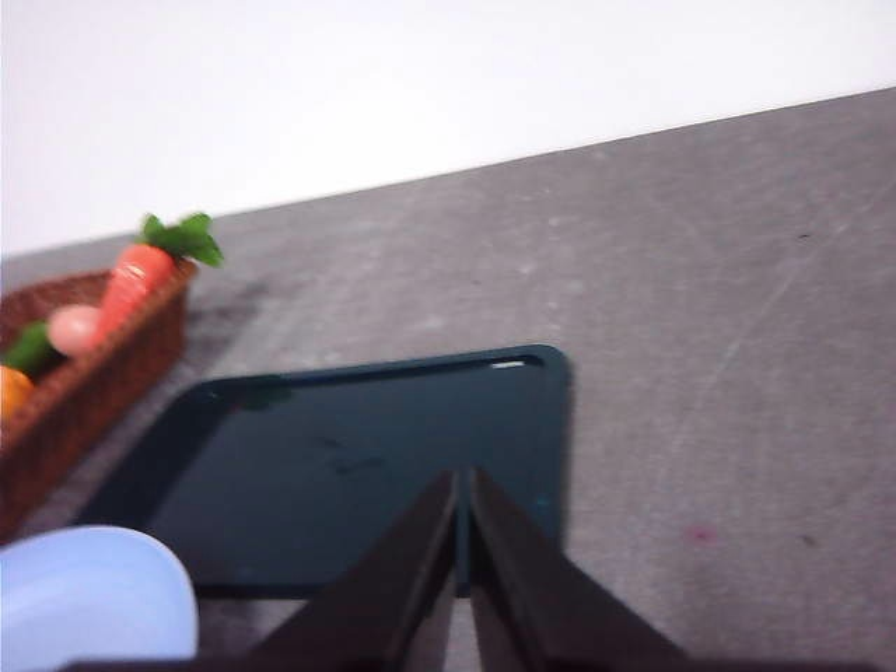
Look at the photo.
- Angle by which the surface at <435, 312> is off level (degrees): 0 degrees
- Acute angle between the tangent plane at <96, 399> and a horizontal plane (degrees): 65 degrees
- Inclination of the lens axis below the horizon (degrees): 30 degrees
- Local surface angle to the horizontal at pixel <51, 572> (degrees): 60 degrees
